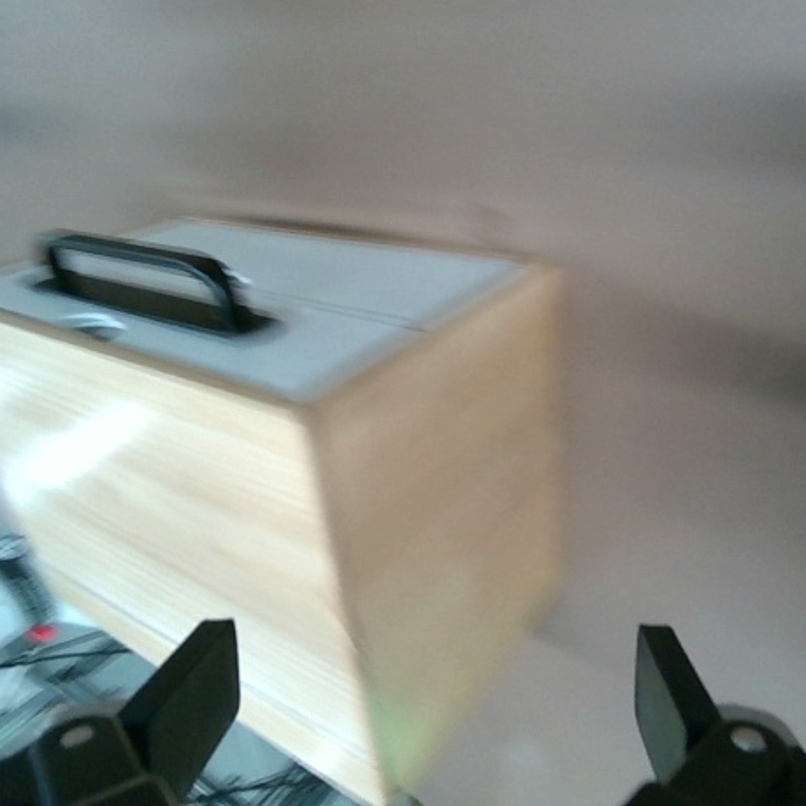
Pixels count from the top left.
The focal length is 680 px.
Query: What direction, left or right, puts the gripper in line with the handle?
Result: Left.
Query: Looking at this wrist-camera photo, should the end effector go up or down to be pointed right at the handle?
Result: Up.
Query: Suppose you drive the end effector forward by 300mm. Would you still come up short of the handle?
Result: No.
